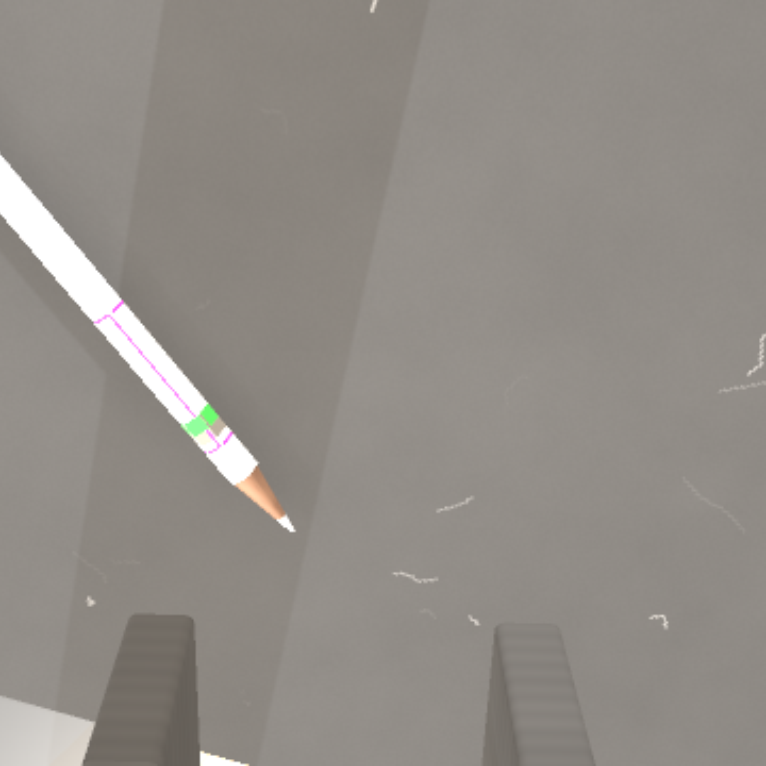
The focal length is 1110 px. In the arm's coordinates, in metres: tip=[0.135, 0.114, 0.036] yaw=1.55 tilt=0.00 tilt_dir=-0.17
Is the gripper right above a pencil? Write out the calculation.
Pencil: pixel (71, 269)
Going straight down, the gripper lands at: (350, 402)
Offset right in the image ≈ -0.056 m
Offset up in the image ≈ 0.031 m
Image right, in the arm's axes = (cos(yaw), sin(yaw)) = (cos(1.55), sin(1.55)) = (0.021, 1.000)
Image up, in the arm's axes = (-sin(yaw), cos(yaw)) = (-1.000, 0.021)
Move = offset right × image right + offset up × image up = -0.056 × (0.021, 1.000) + 0.031 × (-1.000, 0.021) = (-0.032, -0.055) m
Target = tip + move = (0.135, 0.114) + (-0.032, -0.055) = (0.103, 0.059) m
Distance to move = √((-0.032)² + (-0.055)²) = 0.064 m
Lined up (within 0.02 m)? 0.064 ≥ 0.02, so no
